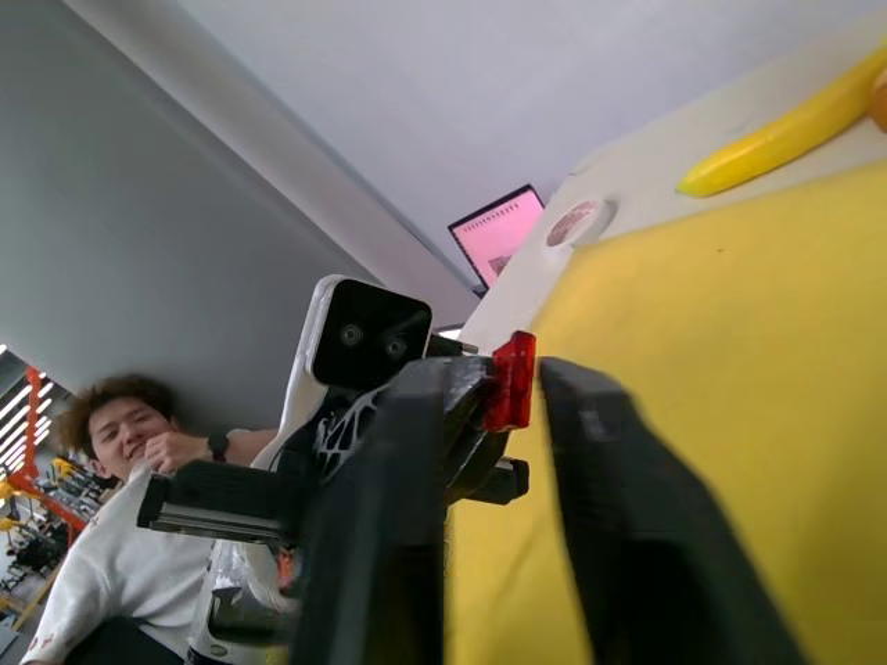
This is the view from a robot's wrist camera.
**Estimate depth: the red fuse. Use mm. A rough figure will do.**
roughly 97 millimetres

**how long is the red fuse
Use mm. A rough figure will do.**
roughly 18 millimetres

